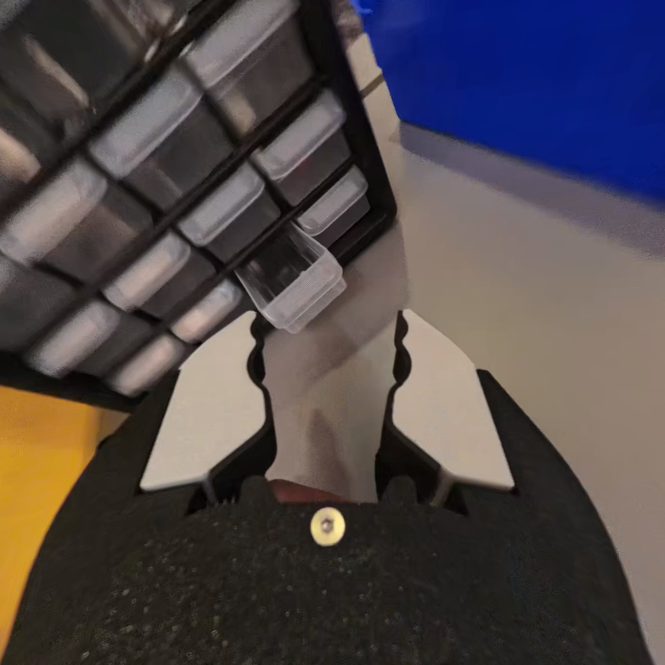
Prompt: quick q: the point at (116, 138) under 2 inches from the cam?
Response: no

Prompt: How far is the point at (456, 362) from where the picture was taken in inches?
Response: 3.6 inches

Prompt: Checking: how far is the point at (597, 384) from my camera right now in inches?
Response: 5.2 inches

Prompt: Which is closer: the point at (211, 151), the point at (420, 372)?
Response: the point at (420, 372)

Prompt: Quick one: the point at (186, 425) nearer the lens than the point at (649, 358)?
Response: yes

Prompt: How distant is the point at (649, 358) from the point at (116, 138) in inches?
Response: 10.3 inches

